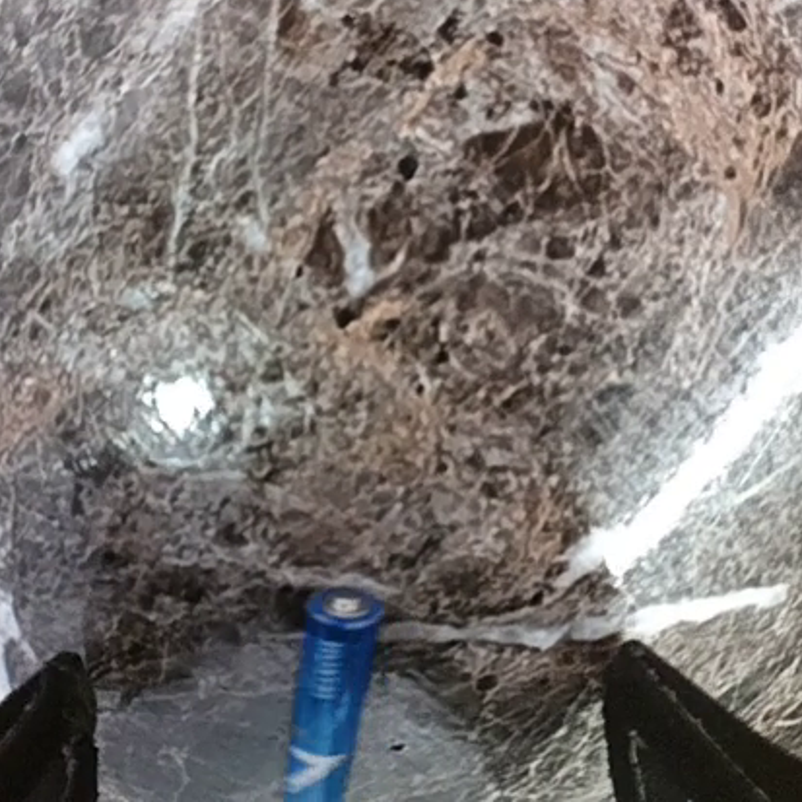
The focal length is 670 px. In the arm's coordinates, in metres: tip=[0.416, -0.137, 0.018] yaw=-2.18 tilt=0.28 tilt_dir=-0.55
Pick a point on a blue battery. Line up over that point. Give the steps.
Blue battery: at (342, 616)
Where the gripper would land: (352, 691)
Offset right in the picture ≈ -0.002 m
Offset up in the picture ≈ 0.015 m
Picture right, in the arm's axes = (cos(yaw), sin(yaw)) = (cos(-2.18), sin(-2.18)) = (-0.572, -0.820)
Picture up, in the arm's axes = (-sin(yaw), cos(yaw)) = (0.820, -0.572)
Move = offset right * picture right + offset up * picture up = -0.002 * (-0.572, -0.820) + 0.015 * (0.820, -0.572) = (0.013, -0.007) m
Target = tip + move = (0.416, -0.137) + (0.013, -0.007) = (0.429, -0.144) m
Distance to move = sqrt(0.013^2 + (-0.007)^2) = 0.015 m
Lined up before moving (within 0.02 m)? 0.015 < 0.02, so yes
